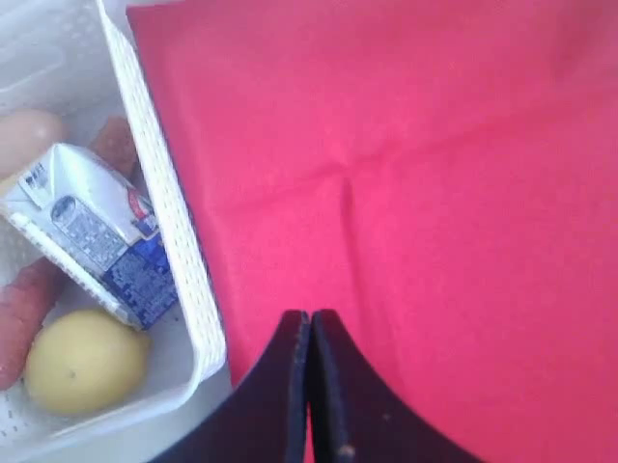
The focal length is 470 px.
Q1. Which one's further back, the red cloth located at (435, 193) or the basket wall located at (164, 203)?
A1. The red cloth is deeper.

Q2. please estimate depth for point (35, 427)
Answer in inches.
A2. It's 10.7in away.

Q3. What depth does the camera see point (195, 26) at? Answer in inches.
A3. About 11.2in.

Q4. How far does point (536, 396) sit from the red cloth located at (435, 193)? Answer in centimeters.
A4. That's roughly 11.9cm.

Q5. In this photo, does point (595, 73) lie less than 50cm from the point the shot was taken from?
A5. yes

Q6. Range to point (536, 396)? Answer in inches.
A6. It's about 9.8in away.

